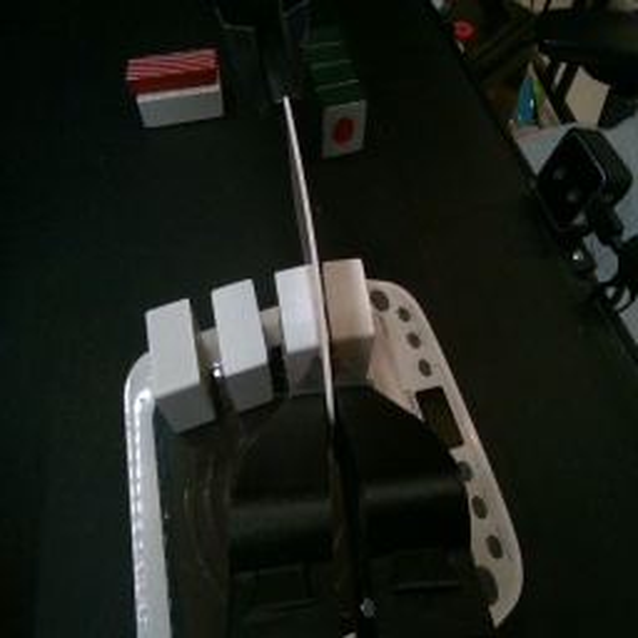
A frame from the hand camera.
Can you tell how far the sushi roll at (238, 352) is from the camera? I need it in mm. Answer in JSON.
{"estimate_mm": 198}
Can you tell how far the spot at pixel (447, 103) is from the camera? I need it in mm. Answer in JSON.
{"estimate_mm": 370}
Can you tell how far the spot at pixel (611, 365) is from the camera? I need it in mm. Answer in JSON.
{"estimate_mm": 264}
Can you tell how far the spot at pixel (76, 499) is from the camera? I need it in mm. Answer in JSON.
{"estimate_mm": 220}
Can you tell how far the spot at pixel (579, 459) is from the camera? I need it in mm. Answer in JSON.
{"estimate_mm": 237}
Can you tell how far the spot at pixel (444, 210) is from the camera? I need it in mm. Answer in JSON.
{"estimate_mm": 316}
